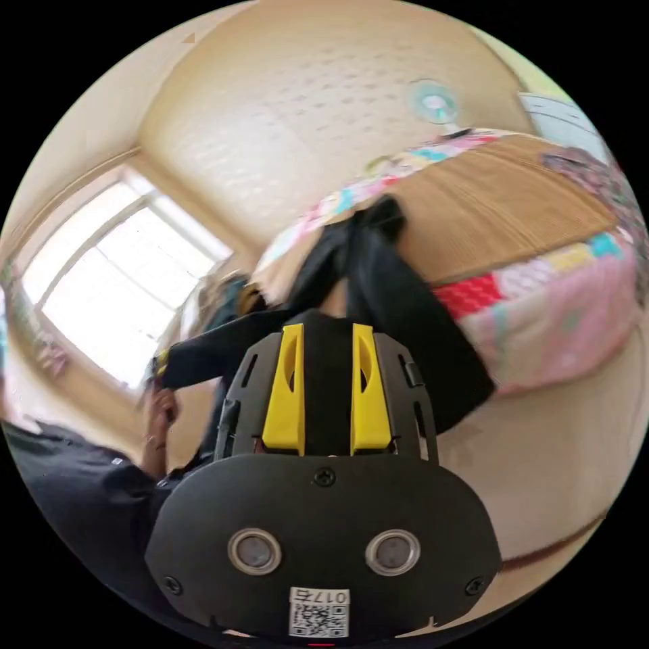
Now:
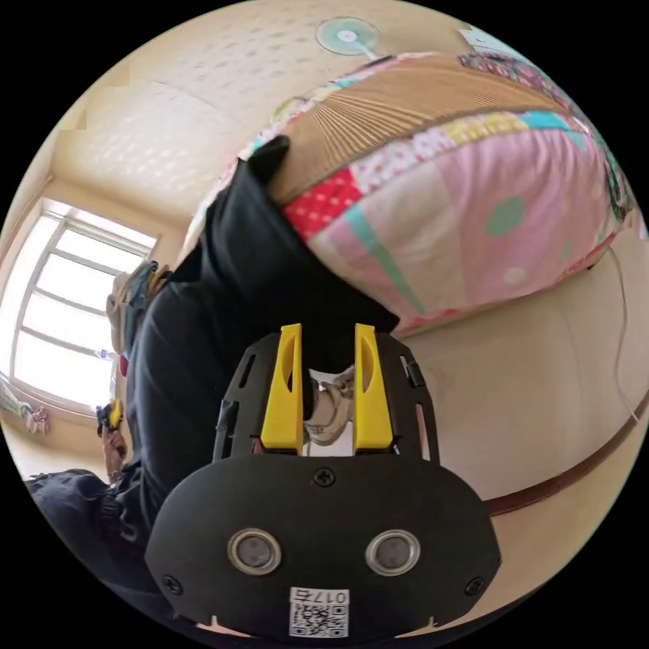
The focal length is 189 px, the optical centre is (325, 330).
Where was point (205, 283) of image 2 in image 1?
hidden
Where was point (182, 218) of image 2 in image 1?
[260, 242]
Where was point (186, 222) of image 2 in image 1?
[262, 247]
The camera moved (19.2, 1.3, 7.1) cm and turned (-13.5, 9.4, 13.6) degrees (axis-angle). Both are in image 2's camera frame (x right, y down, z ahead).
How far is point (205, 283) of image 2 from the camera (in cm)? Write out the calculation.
In image 1: hidden, so can't triangulate
Estimated depth: about 27.0 cm
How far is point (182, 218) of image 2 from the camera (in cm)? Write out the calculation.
In image 1: (260, 242)
Lens distortion: too large to triangulate
Estimated depth: about 148.1 cm
